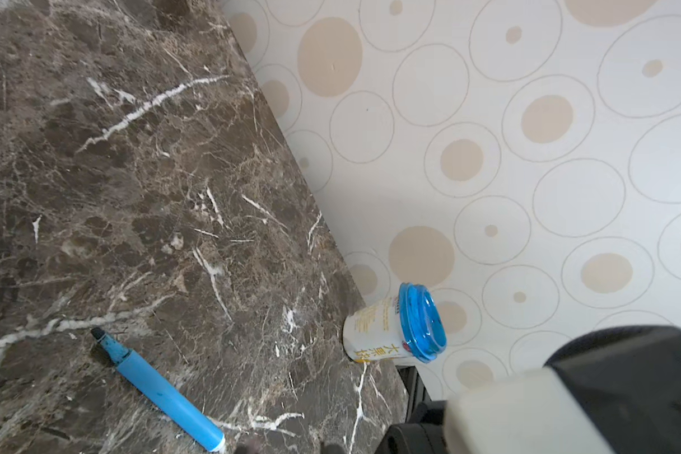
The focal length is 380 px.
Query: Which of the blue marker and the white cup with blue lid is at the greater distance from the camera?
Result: The white cup with blue lid.
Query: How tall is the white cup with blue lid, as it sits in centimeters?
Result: 11.2 centimeters.
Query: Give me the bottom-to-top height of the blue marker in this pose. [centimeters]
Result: 1.5 centimeters.
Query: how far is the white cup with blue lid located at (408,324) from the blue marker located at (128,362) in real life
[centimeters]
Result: 31.9 centimeters.
